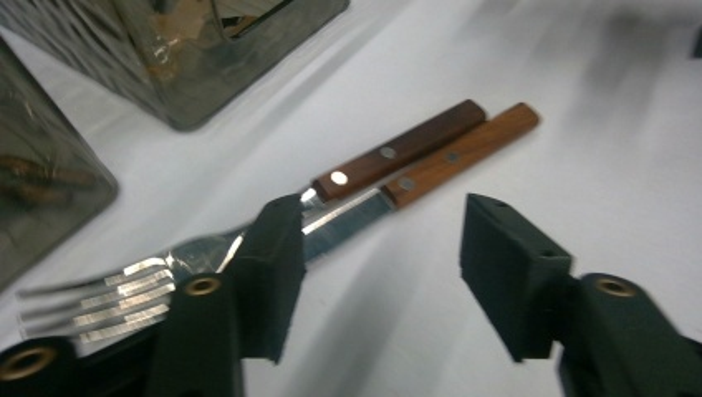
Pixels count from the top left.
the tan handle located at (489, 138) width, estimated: 1.3 cm.
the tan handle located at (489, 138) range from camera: 17.4 cm.
